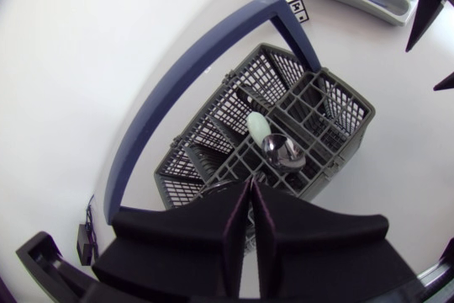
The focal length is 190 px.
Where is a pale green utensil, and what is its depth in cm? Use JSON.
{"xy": [257, 126], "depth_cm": 12.0}
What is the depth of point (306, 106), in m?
0.16
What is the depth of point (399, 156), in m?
0.20
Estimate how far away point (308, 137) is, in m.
0.15
